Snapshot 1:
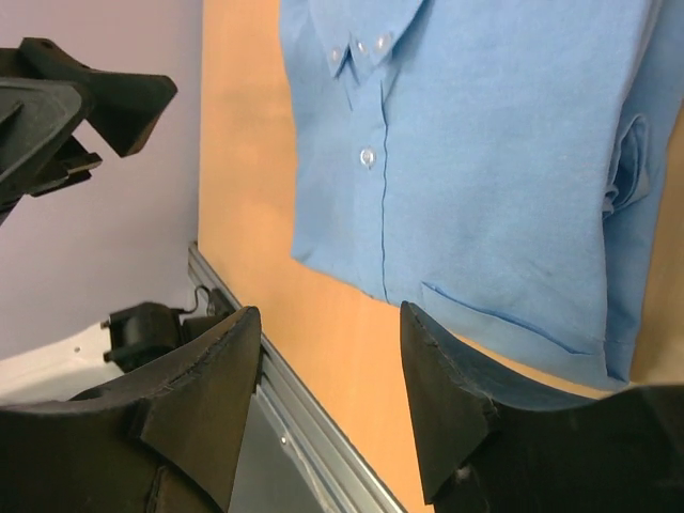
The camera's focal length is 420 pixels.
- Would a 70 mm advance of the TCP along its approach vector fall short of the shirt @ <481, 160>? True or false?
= False.
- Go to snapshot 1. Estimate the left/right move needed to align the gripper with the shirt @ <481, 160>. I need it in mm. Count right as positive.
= +61
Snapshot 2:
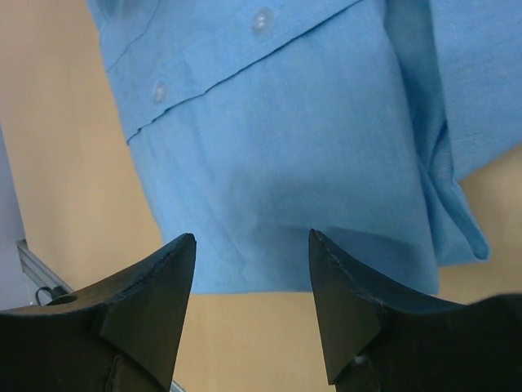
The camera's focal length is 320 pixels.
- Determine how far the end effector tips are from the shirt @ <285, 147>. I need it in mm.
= 48
